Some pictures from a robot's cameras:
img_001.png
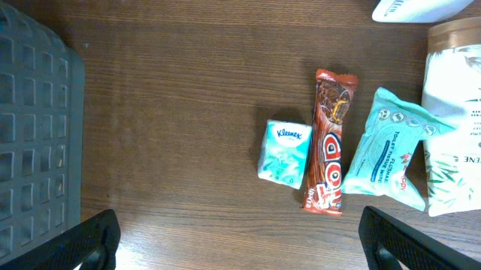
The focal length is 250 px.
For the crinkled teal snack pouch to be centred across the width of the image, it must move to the left.
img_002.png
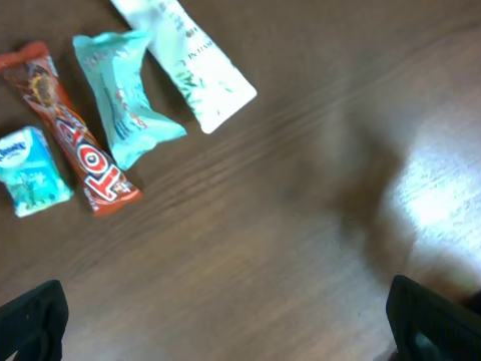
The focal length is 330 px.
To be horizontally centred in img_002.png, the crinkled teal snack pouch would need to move right.
